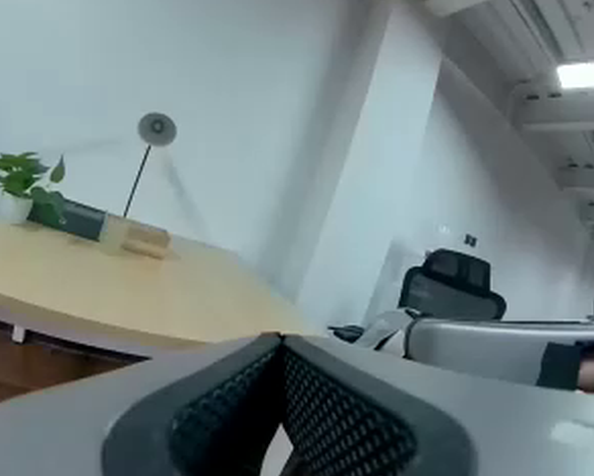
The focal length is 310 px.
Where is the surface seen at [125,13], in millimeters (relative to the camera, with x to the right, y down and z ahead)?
(-799, -1032, 1071)

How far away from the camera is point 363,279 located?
1.814 meters

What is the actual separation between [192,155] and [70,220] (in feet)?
2.384

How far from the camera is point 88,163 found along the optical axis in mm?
1190

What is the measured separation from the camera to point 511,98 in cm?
254.9

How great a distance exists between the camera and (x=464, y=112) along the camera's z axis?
7.601 ft

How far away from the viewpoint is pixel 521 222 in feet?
10.535

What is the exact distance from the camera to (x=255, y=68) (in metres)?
1.446

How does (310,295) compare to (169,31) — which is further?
(310,295)

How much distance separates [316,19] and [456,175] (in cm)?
171.3

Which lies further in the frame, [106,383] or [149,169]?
[149,169]

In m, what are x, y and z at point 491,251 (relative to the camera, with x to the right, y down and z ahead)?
(2.026, 0.180, 2.974)

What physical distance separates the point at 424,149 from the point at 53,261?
231.6 cm

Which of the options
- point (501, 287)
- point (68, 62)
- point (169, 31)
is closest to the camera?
point (68, 62)

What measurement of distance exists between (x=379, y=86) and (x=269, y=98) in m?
0.629

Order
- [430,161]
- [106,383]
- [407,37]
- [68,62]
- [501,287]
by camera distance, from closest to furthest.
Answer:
[106,383]
[68,62]
[407,37]
[430,161]
[501,287]

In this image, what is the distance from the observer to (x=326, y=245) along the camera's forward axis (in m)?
1.629

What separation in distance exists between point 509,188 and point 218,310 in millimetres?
3335

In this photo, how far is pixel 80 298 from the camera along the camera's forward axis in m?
0.527

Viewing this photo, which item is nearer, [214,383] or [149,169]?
[214,383]

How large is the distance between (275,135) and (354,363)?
1.625m

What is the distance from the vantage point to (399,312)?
119.3 centimetres

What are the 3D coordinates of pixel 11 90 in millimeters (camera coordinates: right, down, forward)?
(-1257, -611, 931)
